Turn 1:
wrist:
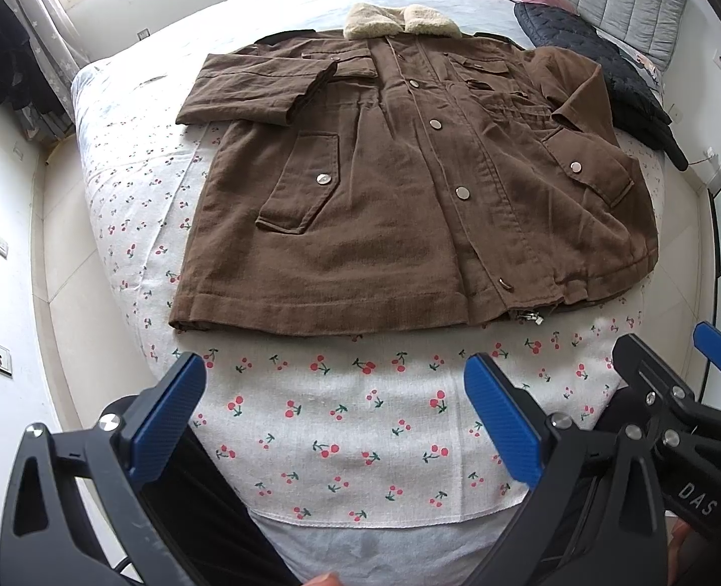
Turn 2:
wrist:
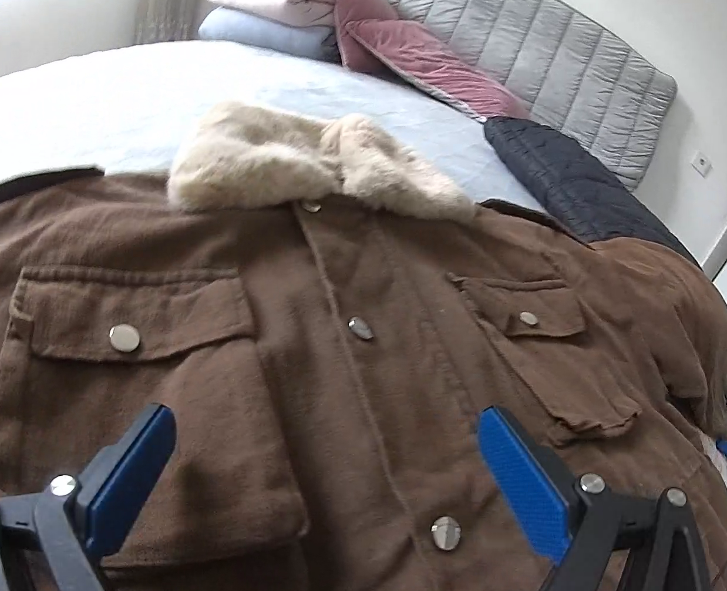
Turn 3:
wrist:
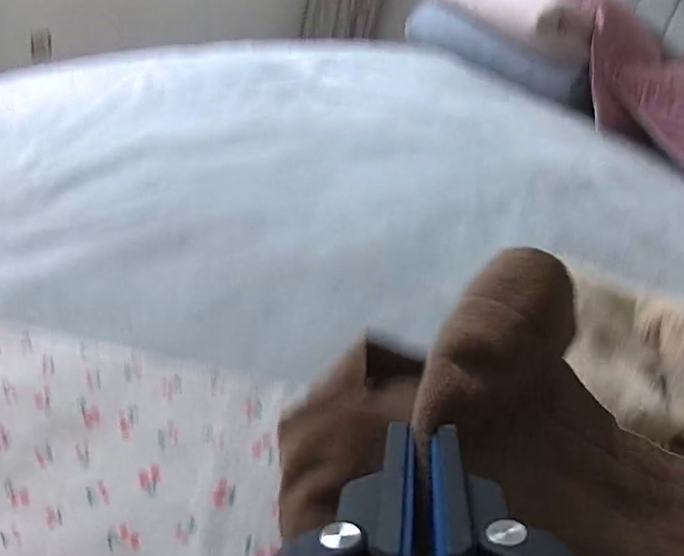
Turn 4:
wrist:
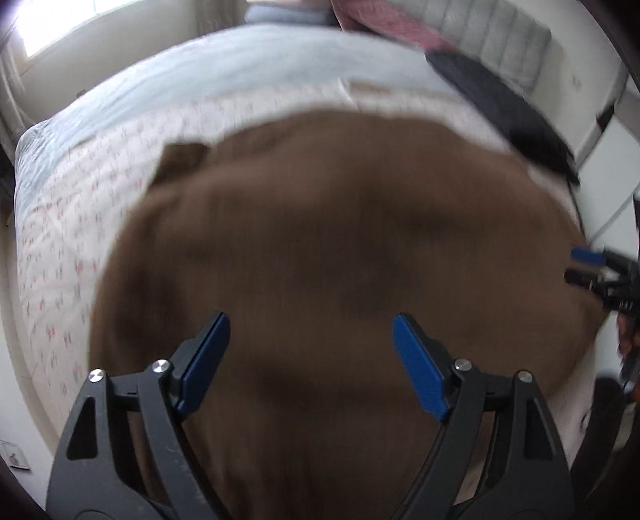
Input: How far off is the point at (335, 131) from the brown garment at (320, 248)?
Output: 12.5 cm
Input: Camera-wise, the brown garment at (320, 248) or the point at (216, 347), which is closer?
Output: The point at (216, 347)
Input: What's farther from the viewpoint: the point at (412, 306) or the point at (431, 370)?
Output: The point at (412, 306)
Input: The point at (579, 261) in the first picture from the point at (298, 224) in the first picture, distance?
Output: 28.5 cm
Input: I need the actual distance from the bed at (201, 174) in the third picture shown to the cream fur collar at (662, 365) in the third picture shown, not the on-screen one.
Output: 50.8 cm
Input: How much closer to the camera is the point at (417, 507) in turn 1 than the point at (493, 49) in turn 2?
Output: 98.1 cm
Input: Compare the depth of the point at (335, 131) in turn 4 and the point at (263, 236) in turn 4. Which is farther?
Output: The point at (335, 131) in turn 4
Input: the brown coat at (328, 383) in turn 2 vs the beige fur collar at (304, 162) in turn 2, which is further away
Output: The beige fur collar
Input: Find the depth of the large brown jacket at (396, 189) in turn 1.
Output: 28.5 cm
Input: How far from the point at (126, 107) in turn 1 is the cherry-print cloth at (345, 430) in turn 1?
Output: 71.9 cm
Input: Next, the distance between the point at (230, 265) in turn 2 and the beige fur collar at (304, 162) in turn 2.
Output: 10.5 cm
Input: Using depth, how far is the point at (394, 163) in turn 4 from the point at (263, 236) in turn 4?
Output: 13.3 cm
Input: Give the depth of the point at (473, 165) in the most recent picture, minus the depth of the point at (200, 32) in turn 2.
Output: -90.2 cm
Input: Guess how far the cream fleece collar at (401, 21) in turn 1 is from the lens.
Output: 48.4 cm
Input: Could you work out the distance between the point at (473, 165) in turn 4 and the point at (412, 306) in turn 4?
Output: 20.1 cm
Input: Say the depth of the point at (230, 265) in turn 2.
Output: 19.2 cm
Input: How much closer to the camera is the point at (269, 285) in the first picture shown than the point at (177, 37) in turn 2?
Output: 130.1 cm
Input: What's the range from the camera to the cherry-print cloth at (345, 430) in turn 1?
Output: 20.7 cm
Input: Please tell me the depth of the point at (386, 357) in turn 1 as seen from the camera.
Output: 23.9 cm
